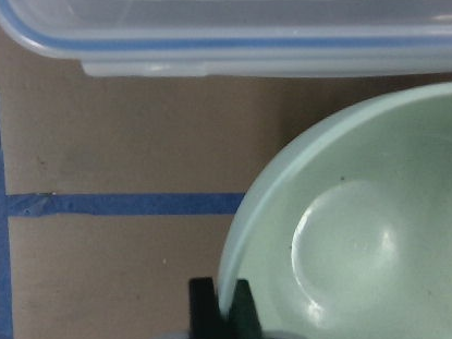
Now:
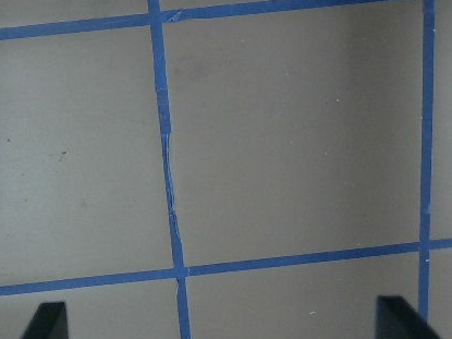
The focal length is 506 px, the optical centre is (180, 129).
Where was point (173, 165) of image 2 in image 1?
out of view
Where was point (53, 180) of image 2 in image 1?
out of view
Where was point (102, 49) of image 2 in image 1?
out of view
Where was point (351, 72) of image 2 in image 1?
hidden
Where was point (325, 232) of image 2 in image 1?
out of view
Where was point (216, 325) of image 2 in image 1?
out of view
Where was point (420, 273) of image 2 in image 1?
out of view
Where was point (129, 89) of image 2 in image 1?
out of view
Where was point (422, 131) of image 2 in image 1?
out of view
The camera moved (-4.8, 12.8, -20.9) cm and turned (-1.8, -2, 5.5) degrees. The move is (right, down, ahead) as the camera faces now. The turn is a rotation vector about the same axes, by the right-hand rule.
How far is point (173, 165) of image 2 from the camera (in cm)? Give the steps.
Same point in image 1: out of view, so can't triangulate
Estimated depth ≈ 46.1 cm
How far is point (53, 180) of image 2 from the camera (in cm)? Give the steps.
Same point in image 1: out of view, so can't triangulate
Estimated depth ≈ 46.1 cm
